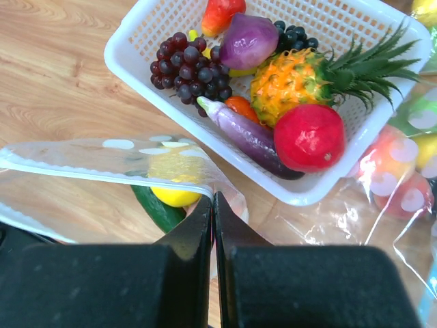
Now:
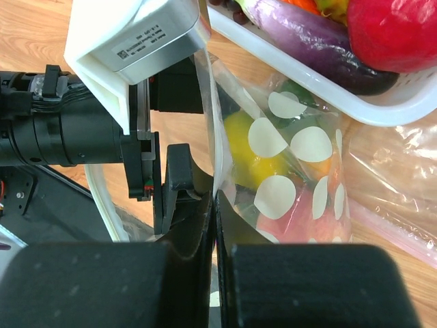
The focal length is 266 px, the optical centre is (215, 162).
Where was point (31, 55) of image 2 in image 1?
[13, 117]
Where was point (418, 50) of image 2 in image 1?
[311, 165]
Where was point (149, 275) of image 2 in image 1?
on the gripper
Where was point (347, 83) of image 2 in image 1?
[276, 171]
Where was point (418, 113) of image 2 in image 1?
[315, 198]
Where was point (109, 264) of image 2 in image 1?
on the gripper
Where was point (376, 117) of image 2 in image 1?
[292, 200]
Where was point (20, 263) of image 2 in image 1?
on the gripper
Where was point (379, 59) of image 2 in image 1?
[292, 165]
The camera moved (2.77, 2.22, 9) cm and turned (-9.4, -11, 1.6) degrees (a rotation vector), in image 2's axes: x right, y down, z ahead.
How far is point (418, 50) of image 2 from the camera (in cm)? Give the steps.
Match in image 1: (311, 165)
Lens distortion: small
Without the rotation = (311, 165) rotated by (9.4, 11, -1.6) degrees = (375, 115)
Disparity in y = 115 − 50 = 65 px
Pixels from centre = 115 − 162 = -47 px
Depth = (focal length × move down − pixels from centre × move ahead) / disparity = (266 × 2.22 − (-47) × 9) / 65 = (590.52 − (-423)) / 65 = 1013.52 / 65 = 15.6 cm
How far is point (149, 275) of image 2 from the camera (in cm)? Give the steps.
Match in image 1: it moves with the camera, so can't triangulate
Depth ≈ 3.3 cm
